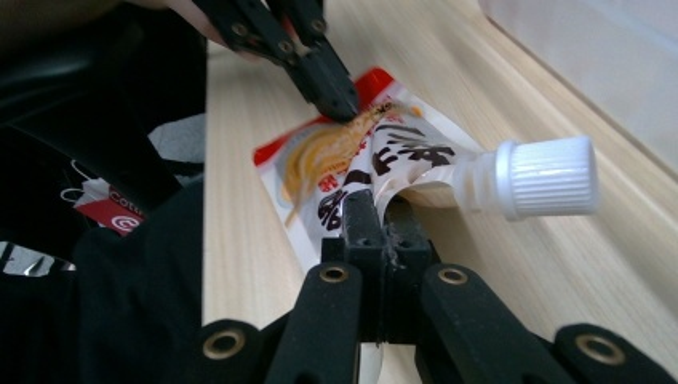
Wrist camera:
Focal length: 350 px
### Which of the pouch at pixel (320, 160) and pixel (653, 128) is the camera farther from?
the pouch at pixel (320, 160)

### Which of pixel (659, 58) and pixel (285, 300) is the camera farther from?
pixel (285, 300)

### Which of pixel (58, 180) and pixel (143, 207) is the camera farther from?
pixel (58, 180)

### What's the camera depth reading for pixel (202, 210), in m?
0.248 m

